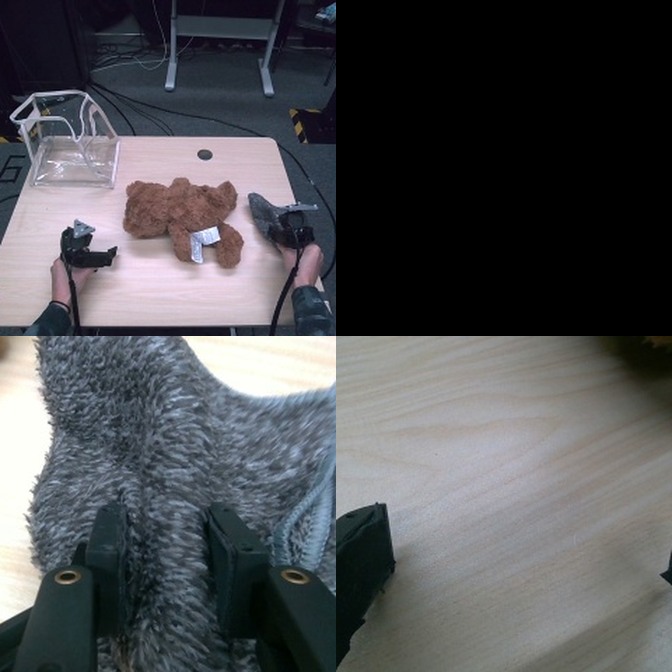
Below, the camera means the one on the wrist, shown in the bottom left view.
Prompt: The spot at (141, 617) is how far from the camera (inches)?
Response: 3.5 in

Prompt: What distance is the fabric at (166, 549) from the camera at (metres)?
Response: 0.091 m

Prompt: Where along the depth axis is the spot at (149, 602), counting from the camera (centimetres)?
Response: 8.9 cm

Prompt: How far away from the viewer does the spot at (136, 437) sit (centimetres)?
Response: 11.6 cm

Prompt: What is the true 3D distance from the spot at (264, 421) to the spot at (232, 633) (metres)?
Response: 0.104 m

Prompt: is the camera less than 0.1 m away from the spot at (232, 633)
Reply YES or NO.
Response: YES

